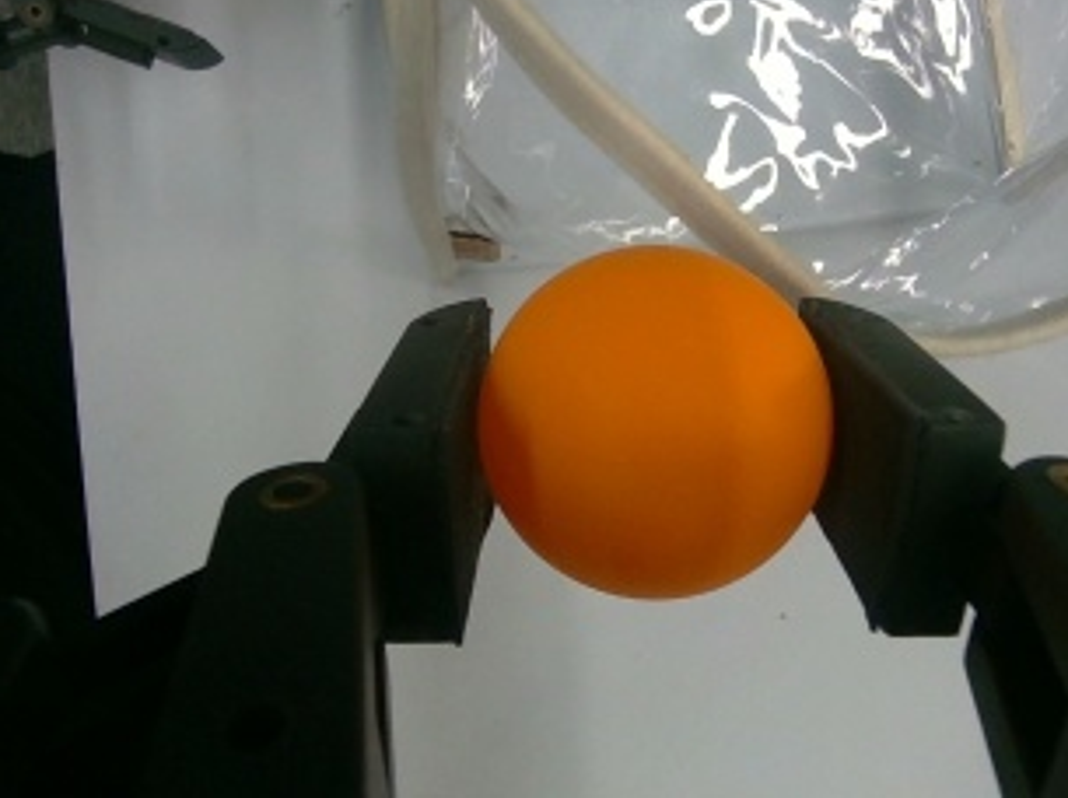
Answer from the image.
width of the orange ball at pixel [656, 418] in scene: 0.04 m
